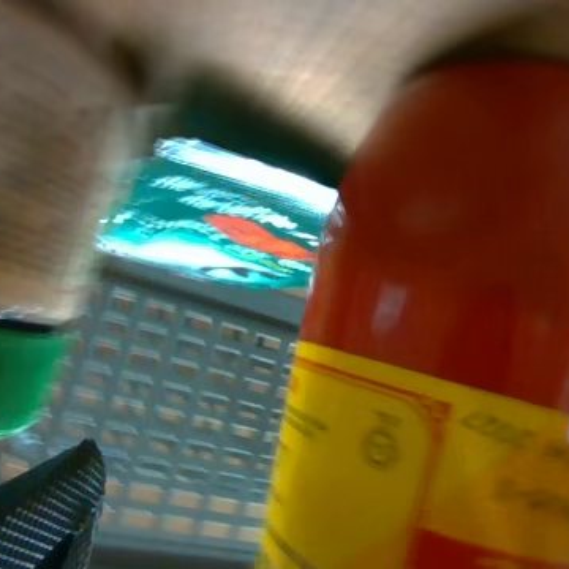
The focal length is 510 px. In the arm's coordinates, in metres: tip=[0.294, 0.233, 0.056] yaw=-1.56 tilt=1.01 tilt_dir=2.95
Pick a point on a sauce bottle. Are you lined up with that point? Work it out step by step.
Sauce bottle: at (479, 369)
Spot straight below the gripper: (452, 132)
Gap right in the image: about 0.011 m
Gap up in the image: about 0.030 m (measured parallel to the ground, though from here the point appears below the landing spot)
Image right, in the arm's axes = (cos(yaw), sin(yaw)) = (cos(-1.56), sin(-1.56)) = (0.011, -1.000)
Image up, in the arm's axes = (-sin(yaw), cos(yaw)) = (1.000, 0.011)
Move = gap right * image right + gap up * image up = 0.011 * (0.011, -1.000) + 0.030 * (1.000, 0.011) = (0.030, -0.011) m
Goal = tip + move = (0.294, 0.233) + (0.030, -0.011) = (0.324, 0.222) m
Distance to move = sqrt(0.030^2 + (-0.011)^2) = 0.032 m
Lined up (within 0.02 m)? 0.032 >= 0.02, so no
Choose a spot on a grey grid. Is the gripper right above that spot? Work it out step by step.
Grey grid: at (174, 376)
Spot straight below the gripper: (452, 132)
Gap right in the image: about -0.164 m
Gap up in the image: about -0.387 m
Image right, in the arm's axes = (cos(yaw), sin(yaw)) = (cos(-1.56), sin(-1.56)) = (0.011, -1.000)
Image up, in the arm's axes = (-sin(yaw), cos(yaw)) = (1.000, 0.011)
Move = gap right * image right + gap up * image up = -0.164 * (0.011, -1.000) + (-0.387) * (1.000, 0.011) = (-0.389, 0.160) m
Goal = tip + move = (0.294, 0.233) + (-0.389, 0.160) = (-0.095, 0.393) m
Distance to move = sqrt((-0.389)^2 + 0.160^2) = 0.421 m
Lined up (within 0.02 m)? 0.421 >= 0.02, so no
